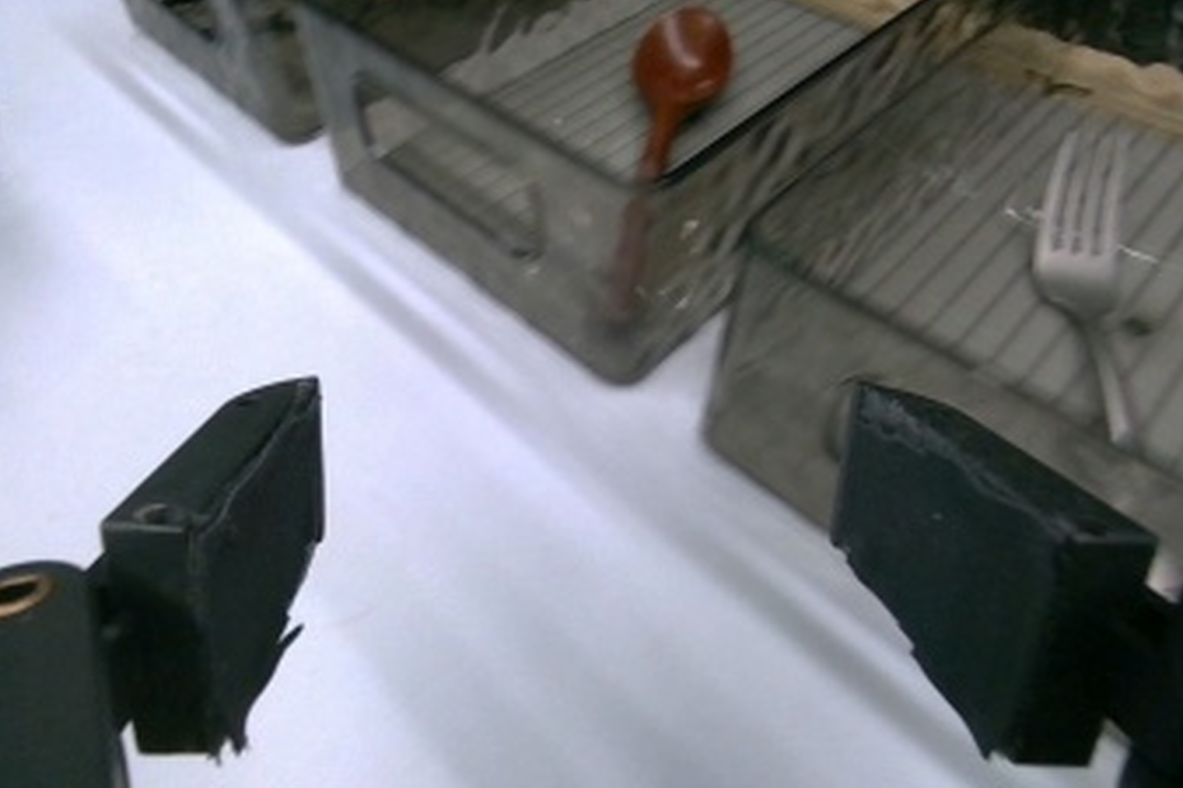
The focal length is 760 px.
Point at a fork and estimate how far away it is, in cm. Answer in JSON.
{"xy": [1083, 253], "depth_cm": 25.4}
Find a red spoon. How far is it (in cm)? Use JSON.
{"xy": [673, 64], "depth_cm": 31.0}
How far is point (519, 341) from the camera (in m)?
0.243
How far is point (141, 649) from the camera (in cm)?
6.5
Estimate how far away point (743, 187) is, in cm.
20.3
